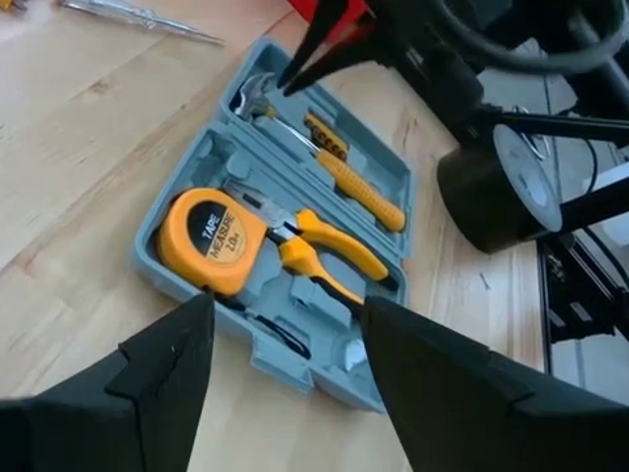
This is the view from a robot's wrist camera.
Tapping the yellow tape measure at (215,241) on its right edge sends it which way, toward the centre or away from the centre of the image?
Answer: Away from the centre.
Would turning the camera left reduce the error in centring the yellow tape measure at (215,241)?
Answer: Yes.
